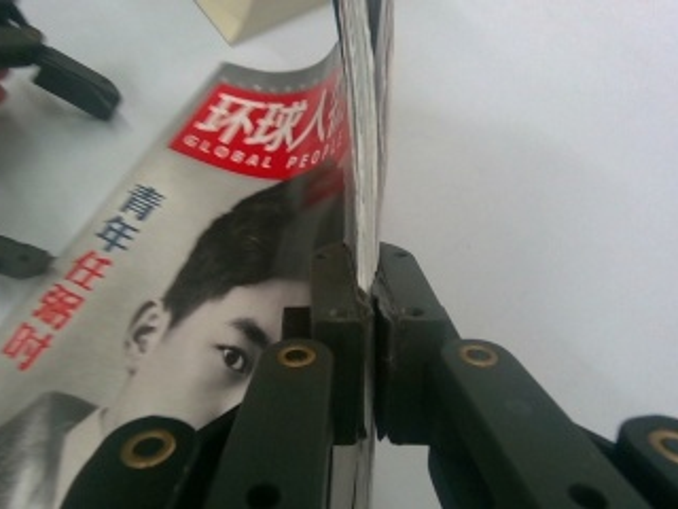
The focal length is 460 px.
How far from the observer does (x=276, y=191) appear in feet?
0.710

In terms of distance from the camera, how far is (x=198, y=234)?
0.207 m

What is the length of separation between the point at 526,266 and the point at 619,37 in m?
0.159

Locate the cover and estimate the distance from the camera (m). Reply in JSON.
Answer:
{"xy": [189, 242], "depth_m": 0.206}

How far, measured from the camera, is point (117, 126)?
244 mm

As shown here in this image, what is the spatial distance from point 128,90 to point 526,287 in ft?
0.764

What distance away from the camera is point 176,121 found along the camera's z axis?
0.240 meters

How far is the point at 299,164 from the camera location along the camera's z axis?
22.4 cm

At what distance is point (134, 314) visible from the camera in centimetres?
19.2

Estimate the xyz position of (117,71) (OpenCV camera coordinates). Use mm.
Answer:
(-130, -108, 263)

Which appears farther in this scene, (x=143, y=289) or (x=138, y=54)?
(x=138, y=54)

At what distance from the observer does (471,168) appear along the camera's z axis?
22.2 centimetres

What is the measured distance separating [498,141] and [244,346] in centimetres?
15.6

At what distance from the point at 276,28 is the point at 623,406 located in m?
0.259

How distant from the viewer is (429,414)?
0.248ft

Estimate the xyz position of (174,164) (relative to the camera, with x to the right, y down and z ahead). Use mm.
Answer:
(-83, -45, 227)

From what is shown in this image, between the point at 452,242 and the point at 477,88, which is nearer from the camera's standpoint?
the point at 452,242

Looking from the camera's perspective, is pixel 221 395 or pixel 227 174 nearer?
pixel 221 395
